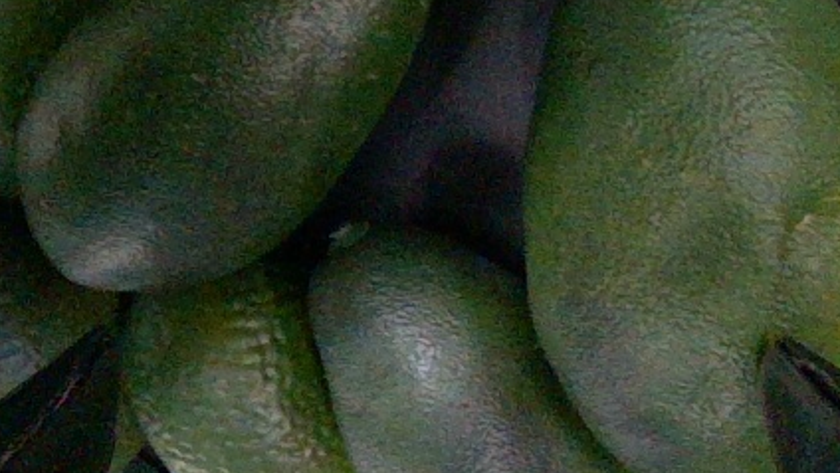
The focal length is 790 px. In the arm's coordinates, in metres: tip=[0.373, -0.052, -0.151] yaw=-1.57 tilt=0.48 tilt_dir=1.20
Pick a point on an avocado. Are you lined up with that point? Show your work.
Avocado: pixel (722, 206)
Spot straight below the gripper: (498, 285)
Error right in the picture ≈ 0.029 m
Error up in the picture ≈ 0.021 m
Picture right, in the arm's axes = (cos(yaw), sin(yaw)) = (cos(-1.57), sin(-1.57)) = (0.001, -1.000)
Picture up, in the arm's axes = (-sin(yaw), cos(yaw)) = (1.000, 0.001)
Move = error right × picture right + error up × picture up = 0.029 × (0.001, -1.000) + 0.021 × (1.000, 0.001) = (0.021, -0.029) m
New position = tip + move = (0.373, -0.052) + (0.021, -0.029) = (0.394, -0.081) m
Distance to move = √(0.021² + (-0.029)²) = 0.036 m
Lined up (within 0.02 m)? 0.036 ≥ 0.02, so no
